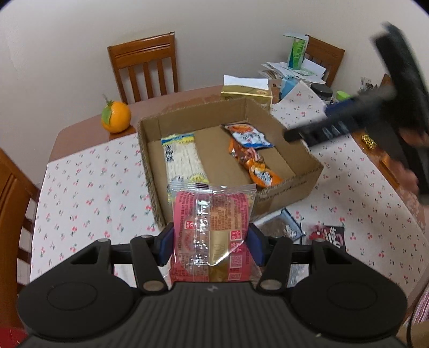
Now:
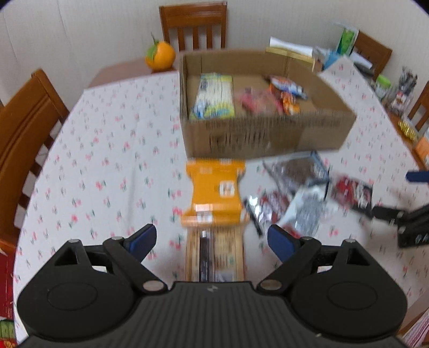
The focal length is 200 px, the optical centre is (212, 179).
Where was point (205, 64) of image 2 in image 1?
[163, 126]
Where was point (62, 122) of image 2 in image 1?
[35, 201]
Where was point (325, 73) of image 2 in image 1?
[284, 101]
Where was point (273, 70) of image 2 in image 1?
[232, 115]
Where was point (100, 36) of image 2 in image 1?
[53, 85]
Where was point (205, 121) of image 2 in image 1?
hidden
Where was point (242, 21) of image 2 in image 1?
[191, 49]
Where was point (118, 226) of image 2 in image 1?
hidden
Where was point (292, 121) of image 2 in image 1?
[262, 198]
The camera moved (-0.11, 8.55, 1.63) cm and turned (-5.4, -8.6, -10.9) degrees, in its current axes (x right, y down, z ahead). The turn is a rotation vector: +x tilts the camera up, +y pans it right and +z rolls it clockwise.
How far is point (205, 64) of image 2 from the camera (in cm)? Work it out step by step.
Same point in image 1: (163, 126)
Lens distortion: too large to triangulate
Estimated depth ≈ 37.4 cm
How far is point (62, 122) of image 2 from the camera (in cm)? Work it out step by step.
Same point in image 1: (35, 201)
Lens distortion: too large to triangulate
Estimated depth ≈ 40.2 cm
